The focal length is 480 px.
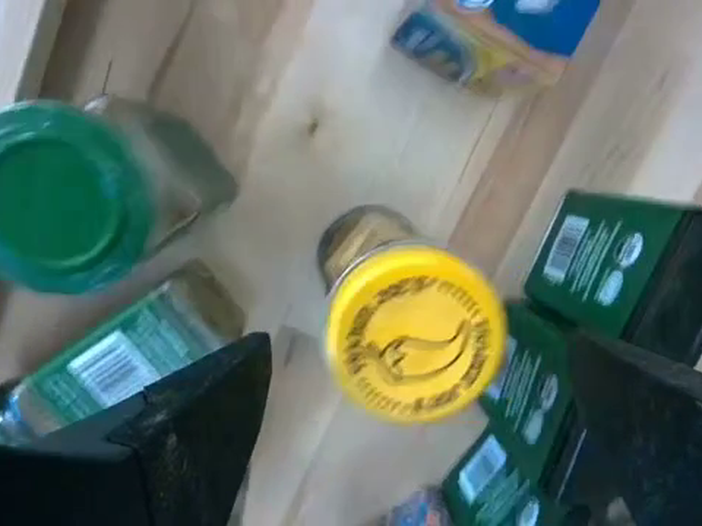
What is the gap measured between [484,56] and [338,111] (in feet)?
0.228

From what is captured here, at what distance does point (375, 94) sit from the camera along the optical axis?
0.696 ft

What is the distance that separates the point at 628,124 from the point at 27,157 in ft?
0.797

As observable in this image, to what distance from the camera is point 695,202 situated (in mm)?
238

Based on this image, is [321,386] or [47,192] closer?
[47,192]

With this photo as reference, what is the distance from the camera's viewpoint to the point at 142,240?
0.114 meters

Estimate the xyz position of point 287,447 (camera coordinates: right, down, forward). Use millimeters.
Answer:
(-34, 100, 255)

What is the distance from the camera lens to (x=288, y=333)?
235 mm

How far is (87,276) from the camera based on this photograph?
4.39 inches

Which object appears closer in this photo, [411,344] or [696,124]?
[411,344]

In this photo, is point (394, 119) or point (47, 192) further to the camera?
point (394, 119)

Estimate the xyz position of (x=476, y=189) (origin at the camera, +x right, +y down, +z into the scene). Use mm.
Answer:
(60, -36, 226)

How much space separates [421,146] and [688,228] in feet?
0.367

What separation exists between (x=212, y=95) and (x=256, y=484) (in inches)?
7.91

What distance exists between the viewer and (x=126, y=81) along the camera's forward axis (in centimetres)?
20.3

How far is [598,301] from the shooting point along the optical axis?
181 mm

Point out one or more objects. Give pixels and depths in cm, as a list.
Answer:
- upright yellow-lidded spice jar [413, 335]: 13.3 cm

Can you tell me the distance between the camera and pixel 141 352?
0.185m
